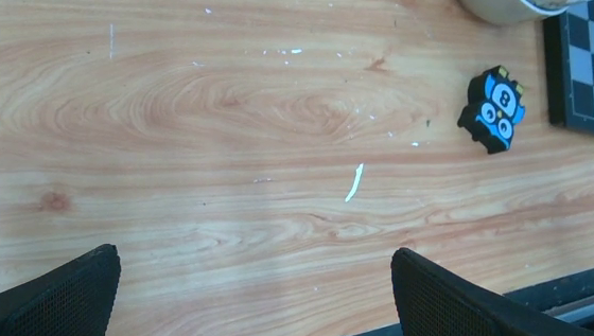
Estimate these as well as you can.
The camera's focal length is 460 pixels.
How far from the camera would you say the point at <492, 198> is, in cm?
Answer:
roughly 42.4 centimetres
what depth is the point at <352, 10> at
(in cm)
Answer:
roughly 37.9 centimetres
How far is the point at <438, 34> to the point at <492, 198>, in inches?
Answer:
roughly 6.0 inches
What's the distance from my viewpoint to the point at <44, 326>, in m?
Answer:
roughly 0.092 metres
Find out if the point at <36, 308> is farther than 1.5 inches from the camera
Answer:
yes
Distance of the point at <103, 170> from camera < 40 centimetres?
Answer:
yes
